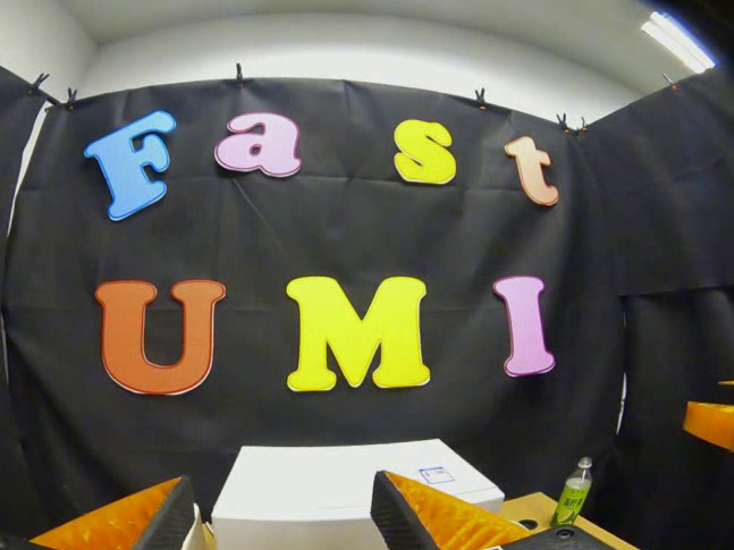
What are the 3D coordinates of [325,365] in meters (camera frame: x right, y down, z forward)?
(-0.090, 0.228, 0.775)

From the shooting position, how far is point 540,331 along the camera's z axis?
0.906 m

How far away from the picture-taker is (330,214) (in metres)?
0.853

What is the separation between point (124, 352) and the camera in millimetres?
628

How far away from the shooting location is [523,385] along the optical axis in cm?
87.0

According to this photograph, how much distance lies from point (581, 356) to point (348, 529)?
0.859 metres

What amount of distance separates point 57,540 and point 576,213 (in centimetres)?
123.1

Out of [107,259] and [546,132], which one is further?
[546,132]

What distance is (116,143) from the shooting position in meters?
0.718

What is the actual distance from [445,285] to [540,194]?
474 mm

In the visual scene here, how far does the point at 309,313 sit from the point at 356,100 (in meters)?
0.708

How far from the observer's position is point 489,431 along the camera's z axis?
0.825 m

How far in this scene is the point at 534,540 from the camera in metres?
0.067

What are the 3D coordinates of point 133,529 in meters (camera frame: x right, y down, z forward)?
(-0.071, 0.092, 0.070)

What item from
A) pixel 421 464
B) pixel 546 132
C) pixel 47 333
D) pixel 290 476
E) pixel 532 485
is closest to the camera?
pixel 290 476

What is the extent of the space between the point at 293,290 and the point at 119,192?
1.668 ft

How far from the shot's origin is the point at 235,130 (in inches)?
33.18

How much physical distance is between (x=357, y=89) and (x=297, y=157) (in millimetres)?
347

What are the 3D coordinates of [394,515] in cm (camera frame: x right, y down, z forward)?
(1.6, 10.0, 10.8)

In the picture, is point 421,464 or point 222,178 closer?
point 421,464

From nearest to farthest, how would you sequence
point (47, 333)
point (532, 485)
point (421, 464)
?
point (421, 464)
point (47, 333)
point (532, 485)

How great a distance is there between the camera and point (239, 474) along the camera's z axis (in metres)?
0.434

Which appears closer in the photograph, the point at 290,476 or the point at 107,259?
the point at 290,476
